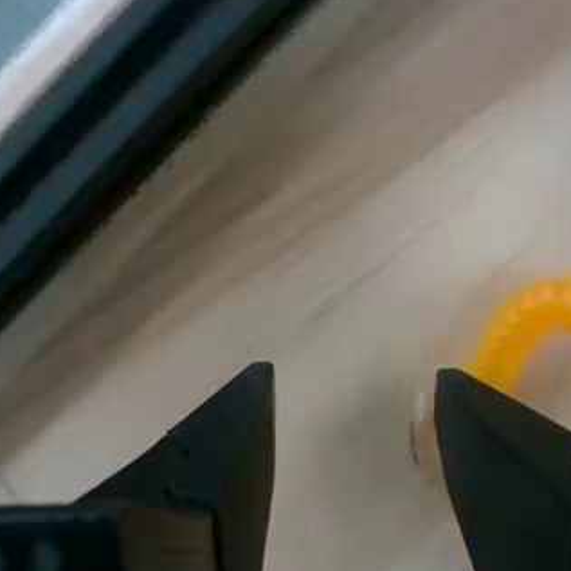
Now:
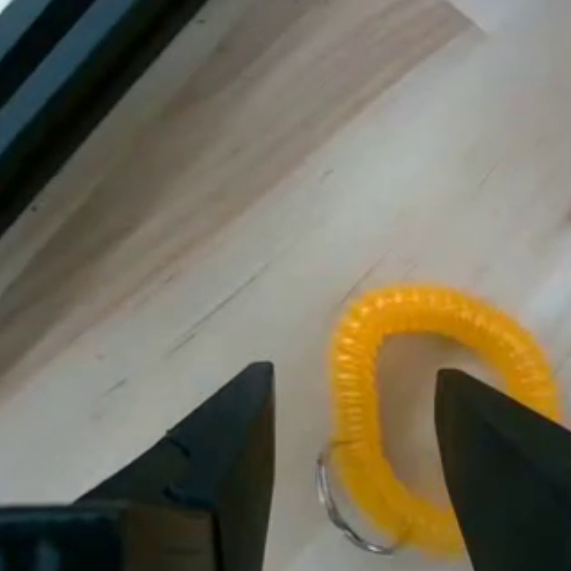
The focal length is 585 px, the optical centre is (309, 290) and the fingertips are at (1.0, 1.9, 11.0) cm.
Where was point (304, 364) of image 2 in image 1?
[445, 346]
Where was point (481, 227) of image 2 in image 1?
out of view
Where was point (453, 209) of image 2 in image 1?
out of view
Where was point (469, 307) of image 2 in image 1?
out of view
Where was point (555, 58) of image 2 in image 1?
out of view
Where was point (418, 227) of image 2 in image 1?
[570, 213]
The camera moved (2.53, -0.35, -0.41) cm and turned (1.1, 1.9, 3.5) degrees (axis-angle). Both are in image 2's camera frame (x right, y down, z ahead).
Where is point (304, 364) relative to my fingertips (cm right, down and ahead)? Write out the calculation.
Same point in image 1: (445, 346)
Lens distortion: small
Without the rotation = (445, 346) rotated by (-1.1, -1.9, -3.5) degrees = (428, 349)
Disparity in x = 428 − 304 = 124 px
Pixels from centre = 428 − 309 = 119 px
Depth = (focal length × move right − pixels from centre × move ahead) ÷ disparity = (585 × 2.53 − 119 × (-0.41)) ÷ 124 = (1480.05 − (-48.79)) ÷ 124 = 1528.84 ÷ 124 = 12.3 cm
Right of the camera = (x − centre x) × depth ÷ focal length = (304 − 309) × 12.3 ÷ 585 = -0.1 cm
Down from the camera = (y − centre y) × depth ÷ focal length = (364 − 290) × 12.3 ÷ 585 = 1.6 cm
Offset = (right, down, depth) − fingertips = (-0.1, 1.6, 12.3) − (1.0, 1.9, 11.0) = (-1.1, -0.3, 1.3) cm
Between the fingers? maybe
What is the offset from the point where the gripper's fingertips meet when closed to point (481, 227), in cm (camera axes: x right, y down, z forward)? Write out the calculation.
Same point in image 1: out of view, so can't triangulate
Depth by eye ≈ 12.5 cm
Right of the camera = (x − centre x) × depth ÷ focal length = (481 − 309) × 12.5 ÷ 585 = 3.7 cm
Down from the camera = (y − centre y) × depth ÷ focal length = (227 − 290) × 12.5 ÷ 585 = -1.3 cm
Offset = (right, down, depth) − fingertips = (3.7, -1.3, 12.5) − (1.0, 1.9, 11.0) = (2.7, -3.2, 1.5) cm
Between the fingers? no
